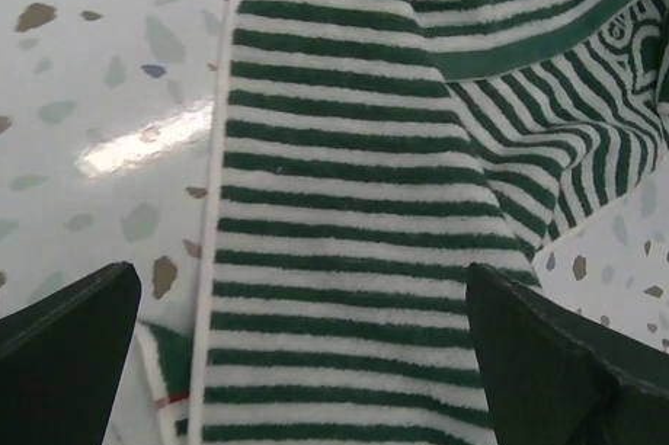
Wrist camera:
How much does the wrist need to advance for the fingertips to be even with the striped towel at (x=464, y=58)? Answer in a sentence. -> Projected onto the approach axis, the distance from the fingertips to the striped towel at (x=464, y=58) comes to 19.9 centimeters.
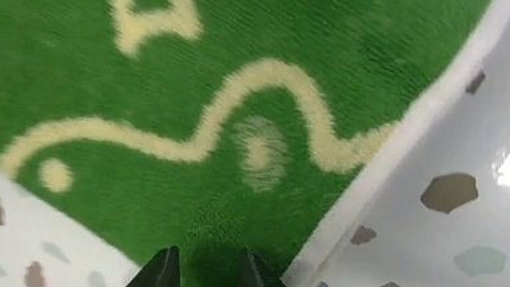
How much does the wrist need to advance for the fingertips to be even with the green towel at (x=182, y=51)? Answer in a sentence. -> Projected onto the approach axis, the distance from the fingertips to the green towel at (x=182, y=51) comes to 4.6 centimeters.
